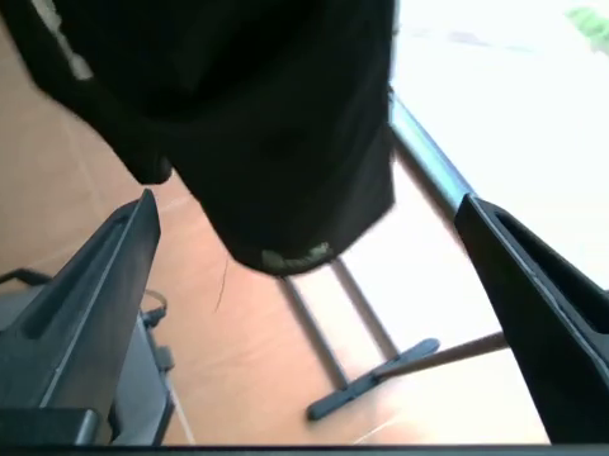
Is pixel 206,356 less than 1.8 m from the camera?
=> Yes.
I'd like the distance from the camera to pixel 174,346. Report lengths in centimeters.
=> ~108.5 cm.
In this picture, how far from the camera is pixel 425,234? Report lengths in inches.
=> ~50.8 in.
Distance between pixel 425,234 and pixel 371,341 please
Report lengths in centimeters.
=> ~37.6 cm.
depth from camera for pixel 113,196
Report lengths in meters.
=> ~1.201 m.
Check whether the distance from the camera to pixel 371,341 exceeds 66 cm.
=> Yes.
